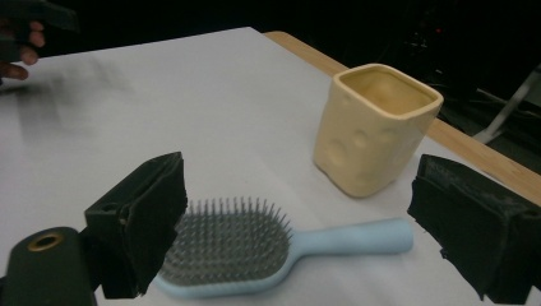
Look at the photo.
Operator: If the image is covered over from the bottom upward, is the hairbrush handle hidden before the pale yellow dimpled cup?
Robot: Yes
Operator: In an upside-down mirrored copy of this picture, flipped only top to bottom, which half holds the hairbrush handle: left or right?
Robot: Right
